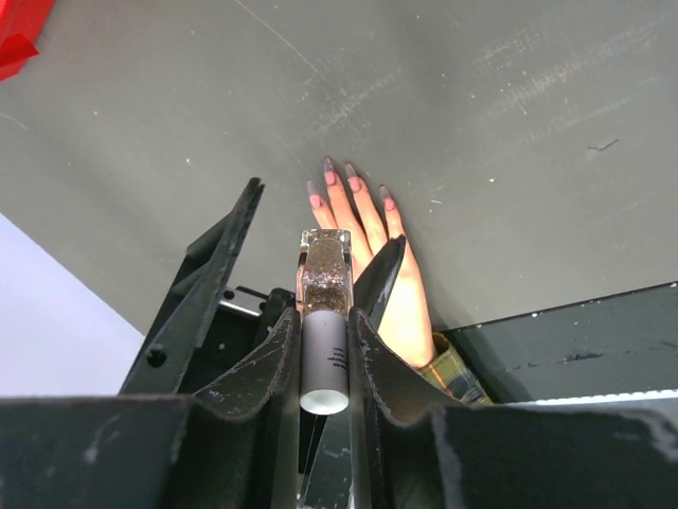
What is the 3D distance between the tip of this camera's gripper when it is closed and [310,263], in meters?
0.020

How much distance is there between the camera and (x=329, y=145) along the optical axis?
336 millimetres

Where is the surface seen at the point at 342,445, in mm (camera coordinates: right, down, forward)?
(2, 82, 181)

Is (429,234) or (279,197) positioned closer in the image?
(429,234)

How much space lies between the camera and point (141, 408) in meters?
0.033

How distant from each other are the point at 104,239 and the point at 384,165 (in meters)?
0.425

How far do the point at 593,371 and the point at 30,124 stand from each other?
0.639 metres

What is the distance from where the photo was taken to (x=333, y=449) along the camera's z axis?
0.179m

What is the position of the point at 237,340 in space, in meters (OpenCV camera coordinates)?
(-0.053, 0.043, 0.217)

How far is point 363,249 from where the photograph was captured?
35.9 centimetres

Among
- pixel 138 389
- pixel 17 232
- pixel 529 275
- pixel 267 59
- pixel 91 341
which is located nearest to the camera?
pixel 138 389

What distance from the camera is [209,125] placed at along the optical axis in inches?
14.49

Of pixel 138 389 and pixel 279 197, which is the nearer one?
pixel 138 389

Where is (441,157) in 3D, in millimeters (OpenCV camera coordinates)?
(76, -74, 306)

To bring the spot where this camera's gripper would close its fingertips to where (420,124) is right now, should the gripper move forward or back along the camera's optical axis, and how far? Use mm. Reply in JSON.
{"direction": "forward", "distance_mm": 147}

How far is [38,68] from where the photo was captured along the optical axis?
40.0cm

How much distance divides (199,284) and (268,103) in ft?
0.706

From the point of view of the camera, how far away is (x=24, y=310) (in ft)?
2.183

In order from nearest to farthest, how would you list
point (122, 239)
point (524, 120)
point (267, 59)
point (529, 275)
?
point (524, 120) < point (267, 59) < point (529, 275) < point (122, 239)

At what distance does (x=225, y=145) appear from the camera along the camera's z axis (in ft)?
1.235

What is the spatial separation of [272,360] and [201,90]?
31.7cm

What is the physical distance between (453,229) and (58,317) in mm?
680

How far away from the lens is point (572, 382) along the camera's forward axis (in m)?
0.396

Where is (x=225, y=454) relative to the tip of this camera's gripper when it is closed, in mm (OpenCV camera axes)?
(-9, 2, -103)

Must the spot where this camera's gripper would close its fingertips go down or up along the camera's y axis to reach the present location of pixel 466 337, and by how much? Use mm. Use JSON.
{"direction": "down", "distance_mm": 60}

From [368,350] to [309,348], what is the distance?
32 mm

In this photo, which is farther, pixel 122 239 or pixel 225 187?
pixel 122 239
